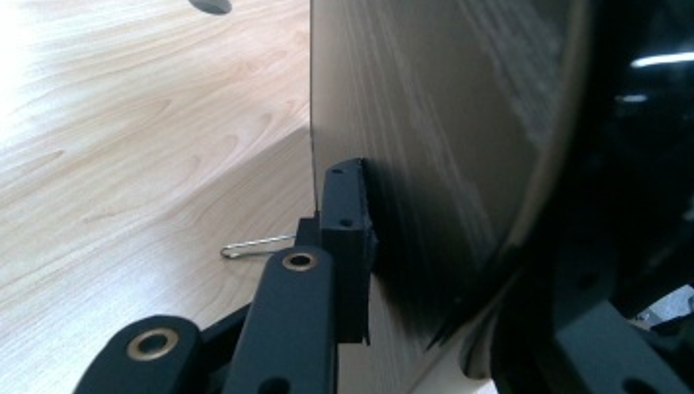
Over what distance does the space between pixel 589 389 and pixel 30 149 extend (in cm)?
35.5

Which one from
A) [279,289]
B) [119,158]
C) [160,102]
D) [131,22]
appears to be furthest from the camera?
[131,22]

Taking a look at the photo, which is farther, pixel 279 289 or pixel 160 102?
pixel 160 102

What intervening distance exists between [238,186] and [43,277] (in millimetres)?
144

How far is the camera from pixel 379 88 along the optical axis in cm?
9.8

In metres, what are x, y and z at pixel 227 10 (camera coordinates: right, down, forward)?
(-0.138, -0.215, 0.482)

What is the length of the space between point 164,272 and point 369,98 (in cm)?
22.2

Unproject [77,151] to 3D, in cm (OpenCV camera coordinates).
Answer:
(-19.8, -3.4, 30.8)

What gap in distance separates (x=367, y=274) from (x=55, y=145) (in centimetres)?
30.9

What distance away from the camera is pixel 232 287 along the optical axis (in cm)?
29.4

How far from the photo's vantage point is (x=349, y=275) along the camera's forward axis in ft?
0.283

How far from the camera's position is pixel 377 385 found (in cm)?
11.1

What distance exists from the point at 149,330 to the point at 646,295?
649mm

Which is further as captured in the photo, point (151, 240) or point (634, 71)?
point (151, 240)

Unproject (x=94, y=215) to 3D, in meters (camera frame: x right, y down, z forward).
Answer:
(-0.171, 0.013, 0.286)

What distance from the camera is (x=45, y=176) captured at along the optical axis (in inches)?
11.33

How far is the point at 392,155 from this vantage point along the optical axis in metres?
0.089

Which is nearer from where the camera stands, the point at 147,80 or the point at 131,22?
the point at 147,80

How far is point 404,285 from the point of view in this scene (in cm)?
8.4

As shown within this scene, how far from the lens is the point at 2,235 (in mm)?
257

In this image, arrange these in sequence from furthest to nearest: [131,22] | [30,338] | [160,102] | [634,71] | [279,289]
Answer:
1. [131,22]
2. [160,102]
3. [30,338]
4. [279,289]
5. [634,71]

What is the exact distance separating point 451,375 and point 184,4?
1.619ft

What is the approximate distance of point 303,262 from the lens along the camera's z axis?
0.260 feet
